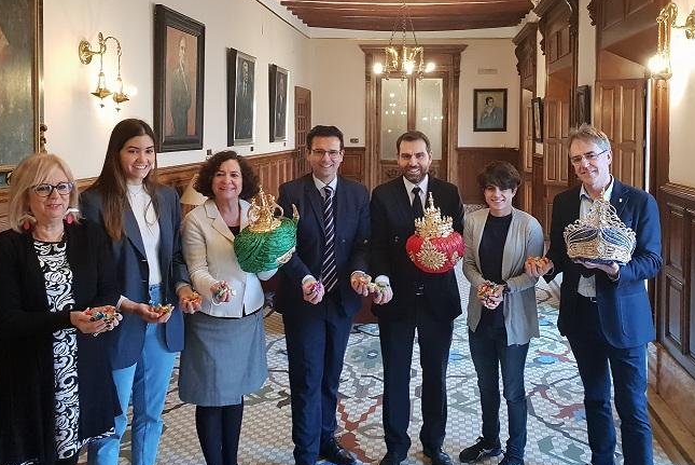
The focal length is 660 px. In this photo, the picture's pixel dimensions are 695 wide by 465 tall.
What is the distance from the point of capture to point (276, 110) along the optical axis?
11.6m

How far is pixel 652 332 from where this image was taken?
9.88ft

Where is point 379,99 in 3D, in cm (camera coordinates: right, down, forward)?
(76, -311, 1561)

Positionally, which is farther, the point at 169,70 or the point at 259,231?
the point at 169,70

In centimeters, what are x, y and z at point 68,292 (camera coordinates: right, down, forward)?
(-102, 22, 244)

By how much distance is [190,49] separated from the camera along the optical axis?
7.37 m

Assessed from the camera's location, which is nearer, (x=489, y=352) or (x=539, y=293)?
(x=489, y=352)

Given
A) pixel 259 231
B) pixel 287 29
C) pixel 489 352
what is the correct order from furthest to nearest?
1. pixel 287 29
2. pixel 489 352
3. pixel 259 231

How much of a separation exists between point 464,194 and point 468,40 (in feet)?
11.6

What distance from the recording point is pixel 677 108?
4.50 metres

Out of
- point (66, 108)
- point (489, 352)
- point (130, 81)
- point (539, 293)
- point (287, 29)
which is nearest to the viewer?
point (489, 352)

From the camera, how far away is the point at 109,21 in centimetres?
562

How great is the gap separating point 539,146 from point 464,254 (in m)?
8.36

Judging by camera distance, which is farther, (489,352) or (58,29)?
(58,29)

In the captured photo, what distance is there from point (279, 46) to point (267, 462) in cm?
955

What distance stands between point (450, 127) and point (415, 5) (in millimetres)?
3981

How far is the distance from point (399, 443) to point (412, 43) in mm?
13405

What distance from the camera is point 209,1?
8.12 meters

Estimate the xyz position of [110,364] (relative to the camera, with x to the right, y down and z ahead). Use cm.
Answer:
(-95, 52, 266)

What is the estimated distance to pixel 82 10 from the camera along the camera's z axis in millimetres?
5139

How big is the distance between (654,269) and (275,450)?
2.25 meters

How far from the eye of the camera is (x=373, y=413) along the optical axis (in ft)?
14.2

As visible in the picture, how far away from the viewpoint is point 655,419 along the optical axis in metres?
4.18
